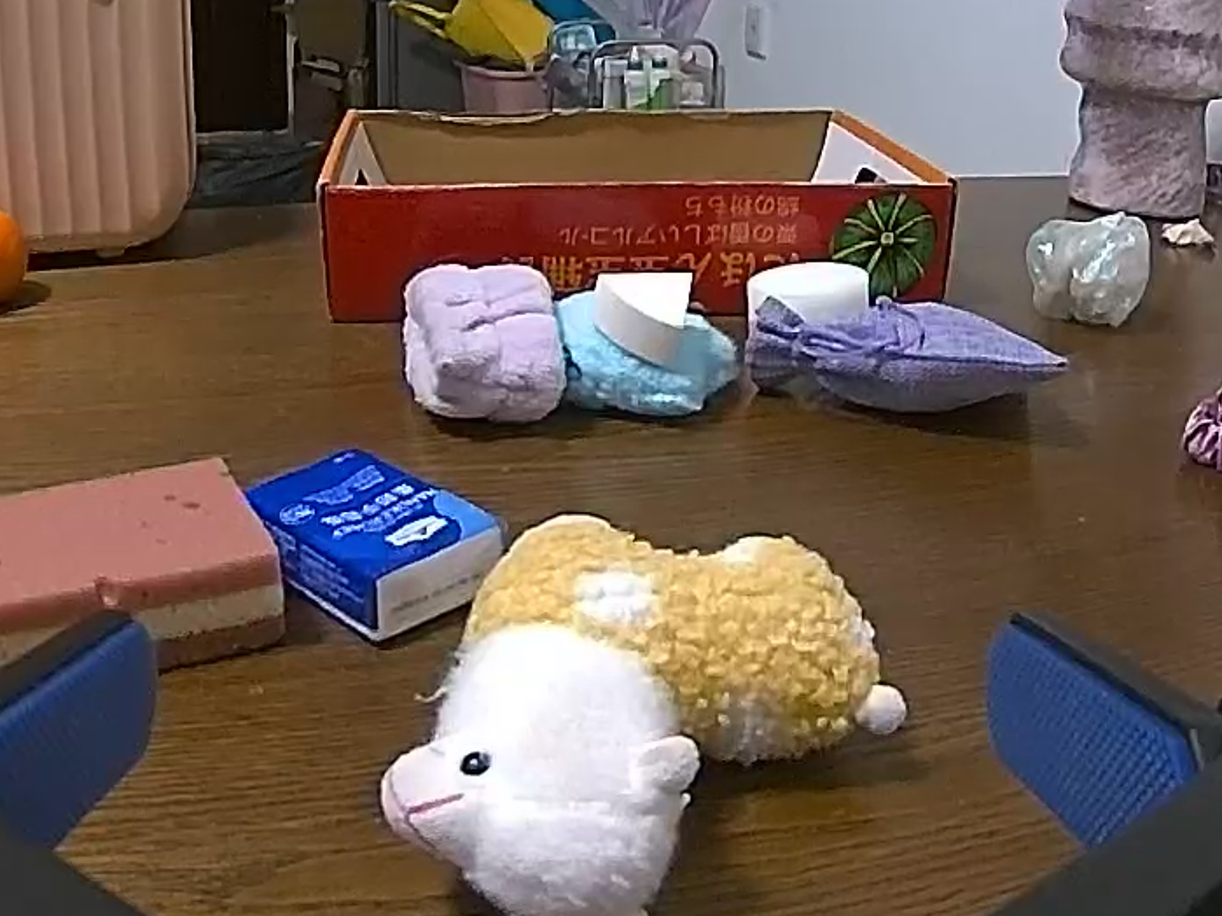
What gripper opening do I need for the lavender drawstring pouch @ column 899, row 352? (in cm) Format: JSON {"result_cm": 4.6}
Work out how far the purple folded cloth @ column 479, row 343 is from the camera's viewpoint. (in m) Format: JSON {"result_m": 0.511}
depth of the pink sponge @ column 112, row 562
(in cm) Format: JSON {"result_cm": 35.3}
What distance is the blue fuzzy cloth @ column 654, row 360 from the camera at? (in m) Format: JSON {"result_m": 0.525}
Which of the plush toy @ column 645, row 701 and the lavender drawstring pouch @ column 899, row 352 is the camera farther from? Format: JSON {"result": "lavender drawstring pouch"}
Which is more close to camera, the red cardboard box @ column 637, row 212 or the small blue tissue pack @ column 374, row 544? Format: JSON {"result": "small blue tissue pack"}
